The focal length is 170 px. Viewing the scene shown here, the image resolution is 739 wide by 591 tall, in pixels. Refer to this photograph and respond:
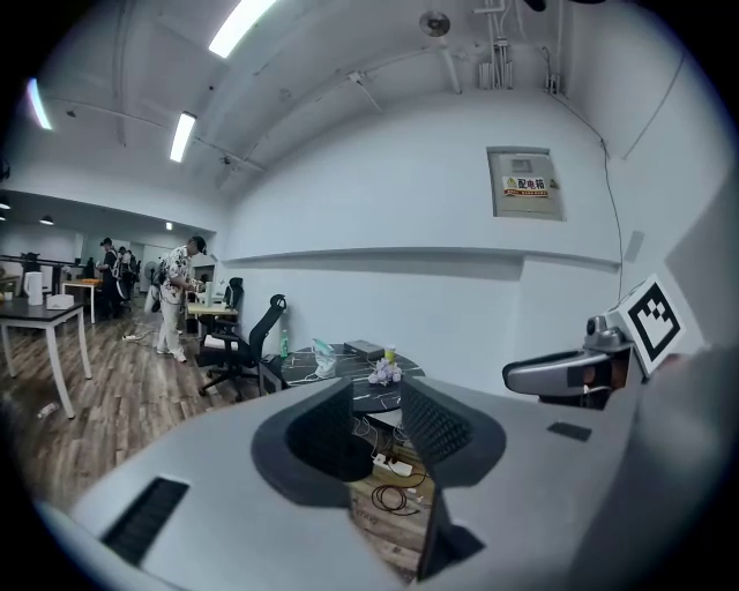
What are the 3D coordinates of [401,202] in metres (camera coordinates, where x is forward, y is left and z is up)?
(1.146, -0.207, 0.649)

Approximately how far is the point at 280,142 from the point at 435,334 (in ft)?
10.048

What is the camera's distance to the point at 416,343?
3.863ft

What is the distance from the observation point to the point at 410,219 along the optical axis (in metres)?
1.106

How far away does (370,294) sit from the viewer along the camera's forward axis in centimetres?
138.2

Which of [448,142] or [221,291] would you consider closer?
[448,142]

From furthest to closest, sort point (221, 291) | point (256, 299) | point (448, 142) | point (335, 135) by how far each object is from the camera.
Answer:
point (221, 291) → point (256, 299) → point (335, 135) → point (448, 142)

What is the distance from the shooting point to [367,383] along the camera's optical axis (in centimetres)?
76.0

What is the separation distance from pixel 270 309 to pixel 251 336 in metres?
0.364

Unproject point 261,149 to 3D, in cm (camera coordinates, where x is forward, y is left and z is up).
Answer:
(191.9, 167.0, 218.8)

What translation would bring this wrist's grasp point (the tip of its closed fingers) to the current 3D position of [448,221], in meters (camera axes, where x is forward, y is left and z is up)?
(0.871, -0.464, 0.504)

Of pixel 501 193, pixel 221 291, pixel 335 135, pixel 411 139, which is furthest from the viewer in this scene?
pixel 221 291

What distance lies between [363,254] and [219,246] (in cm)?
371.2

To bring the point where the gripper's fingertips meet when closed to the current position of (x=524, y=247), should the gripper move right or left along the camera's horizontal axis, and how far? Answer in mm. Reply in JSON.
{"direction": "right", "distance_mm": 827}

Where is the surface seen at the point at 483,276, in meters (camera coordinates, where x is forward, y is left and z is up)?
(0.996, -0.705, 0.110)

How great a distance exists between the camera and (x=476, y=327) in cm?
99.6

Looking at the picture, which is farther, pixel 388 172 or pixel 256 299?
pixel 256 299

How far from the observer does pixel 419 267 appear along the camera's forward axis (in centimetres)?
120.5

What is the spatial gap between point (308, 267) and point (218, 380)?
1472mm

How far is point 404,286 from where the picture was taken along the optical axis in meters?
1.249

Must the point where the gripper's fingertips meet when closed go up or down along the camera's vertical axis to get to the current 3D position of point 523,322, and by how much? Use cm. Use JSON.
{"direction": "down", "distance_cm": 11.5}

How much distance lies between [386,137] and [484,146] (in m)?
0.844

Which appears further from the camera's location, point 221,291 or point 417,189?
point 221,291

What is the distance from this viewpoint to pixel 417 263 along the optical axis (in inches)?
47.82

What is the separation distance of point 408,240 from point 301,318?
1.325 m

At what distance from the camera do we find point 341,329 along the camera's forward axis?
1499 millimetres

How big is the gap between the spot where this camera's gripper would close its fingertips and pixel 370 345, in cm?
115.8
